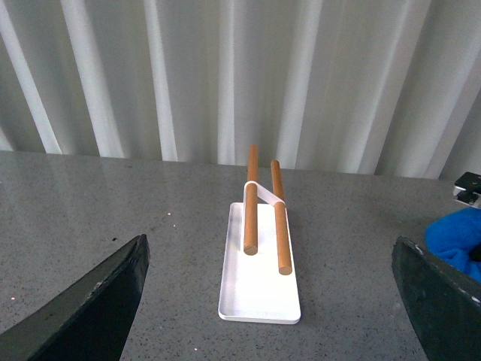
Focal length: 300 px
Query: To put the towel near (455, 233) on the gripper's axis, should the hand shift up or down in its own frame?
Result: down
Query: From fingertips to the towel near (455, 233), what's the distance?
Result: 0.449 meters
